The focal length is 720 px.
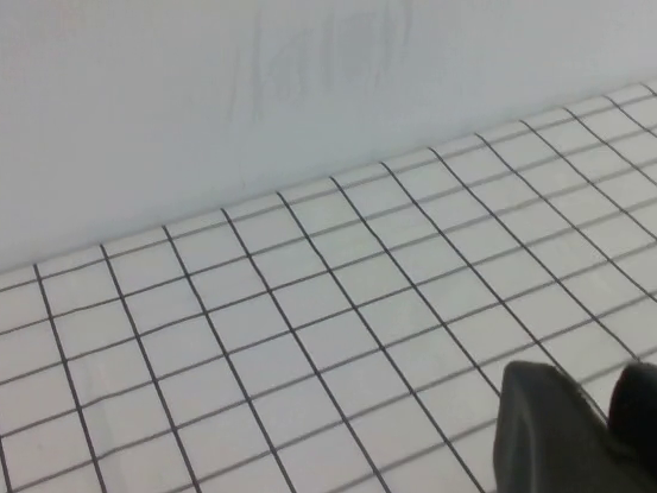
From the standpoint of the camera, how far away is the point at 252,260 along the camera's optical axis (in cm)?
53.7

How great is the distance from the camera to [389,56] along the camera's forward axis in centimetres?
54.3

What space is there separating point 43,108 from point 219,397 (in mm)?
210

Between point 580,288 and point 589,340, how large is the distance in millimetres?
47

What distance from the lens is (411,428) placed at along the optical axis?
435 mm

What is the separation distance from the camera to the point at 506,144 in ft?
2.09

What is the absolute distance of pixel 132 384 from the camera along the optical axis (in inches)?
17.99

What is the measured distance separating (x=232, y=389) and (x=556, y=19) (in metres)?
0.39

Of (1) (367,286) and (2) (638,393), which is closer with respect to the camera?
(2) (638,393)

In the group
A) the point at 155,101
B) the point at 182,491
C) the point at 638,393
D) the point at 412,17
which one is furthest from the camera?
the point at 412,17

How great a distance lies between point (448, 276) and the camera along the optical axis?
52.6cm

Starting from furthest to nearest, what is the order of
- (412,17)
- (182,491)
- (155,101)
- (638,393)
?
(412,17) → (155,101) → (182,491) → (638,393)

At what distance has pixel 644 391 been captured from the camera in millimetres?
104

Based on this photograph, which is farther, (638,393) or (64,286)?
(64,286)

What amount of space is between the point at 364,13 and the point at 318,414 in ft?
0.90

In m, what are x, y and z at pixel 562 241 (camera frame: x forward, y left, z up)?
(0.552, -0.176, 0.003)

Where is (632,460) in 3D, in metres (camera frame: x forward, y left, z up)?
(0.100, -0.042, -0.029)

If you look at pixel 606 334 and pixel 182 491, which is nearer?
pixel 182 491

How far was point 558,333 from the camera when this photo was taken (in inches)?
19.27

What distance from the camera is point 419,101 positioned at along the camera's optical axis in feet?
1.94

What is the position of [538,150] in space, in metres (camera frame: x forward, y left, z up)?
(0.633, -0.181, 0.083)

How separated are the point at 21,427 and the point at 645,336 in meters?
0.40

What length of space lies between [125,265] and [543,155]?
1.182ft
